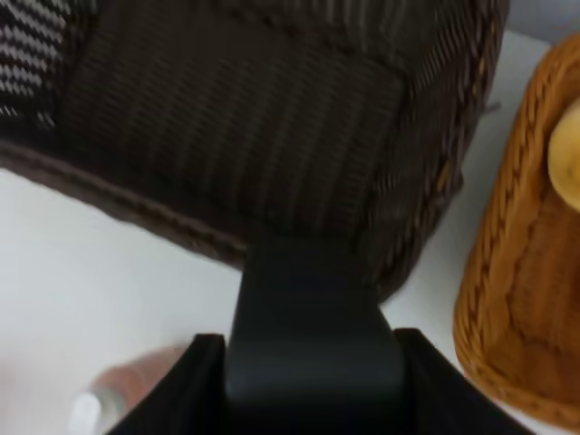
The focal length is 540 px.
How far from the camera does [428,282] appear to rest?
0.360 metres

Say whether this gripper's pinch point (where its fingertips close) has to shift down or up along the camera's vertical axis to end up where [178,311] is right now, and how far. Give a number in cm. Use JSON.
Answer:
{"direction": "down", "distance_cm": 3.1}

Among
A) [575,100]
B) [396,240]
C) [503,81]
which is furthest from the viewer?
[503,81]

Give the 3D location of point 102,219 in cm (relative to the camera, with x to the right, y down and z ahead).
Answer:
(-13.1, -0.1, 39.0)

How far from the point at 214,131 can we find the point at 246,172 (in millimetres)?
39

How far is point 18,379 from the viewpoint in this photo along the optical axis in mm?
380

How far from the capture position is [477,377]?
285 millimetres

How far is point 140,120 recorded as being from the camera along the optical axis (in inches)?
15.64

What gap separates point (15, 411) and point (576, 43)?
0.321 m

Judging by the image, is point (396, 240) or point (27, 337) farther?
point (27, 337)

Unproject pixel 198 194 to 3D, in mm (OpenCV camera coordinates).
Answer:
(-63, -19, 384)

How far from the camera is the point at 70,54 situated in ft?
1.334

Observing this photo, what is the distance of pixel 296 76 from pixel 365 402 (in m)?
0.323

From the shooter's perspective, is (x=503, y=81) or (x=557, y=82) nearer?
(x=557, y=82)

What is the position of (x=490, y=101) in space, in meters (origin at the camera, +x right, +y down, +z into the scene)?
(0.134, -0.079, 0.364)

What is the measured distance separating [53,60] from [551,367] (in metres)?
0.398

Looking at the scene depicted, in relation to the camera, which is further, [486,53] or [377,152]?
[377,152]

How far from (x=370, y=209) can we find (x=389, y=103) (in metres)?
0.078

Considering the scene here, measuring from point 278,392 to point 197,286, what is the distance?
0.938 feet

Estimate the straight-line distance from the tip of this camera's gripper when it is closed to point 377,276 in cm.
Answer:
14.7

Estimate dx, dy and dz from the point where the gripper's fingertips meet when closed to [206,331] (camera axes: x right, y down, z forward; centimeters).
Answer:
(-6.0, 4.4, 25.0)

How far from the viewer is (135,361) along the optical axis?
31.6 cm

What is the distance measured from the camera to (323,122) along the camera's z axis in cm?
38.4

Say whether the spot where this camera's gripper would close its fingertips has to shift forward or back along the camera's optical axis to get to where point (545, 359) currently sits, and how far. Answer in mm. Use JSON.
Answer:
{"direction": "back", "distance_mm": 21}

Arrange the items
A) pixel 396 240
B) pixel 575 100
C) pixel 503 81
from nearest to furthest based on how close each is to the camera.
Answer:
pixel 396 240 < pixel 575 100 < pixel 503 81

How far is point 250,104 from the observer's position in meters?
0.391

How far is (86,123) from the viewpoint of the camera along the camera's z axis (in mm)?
401
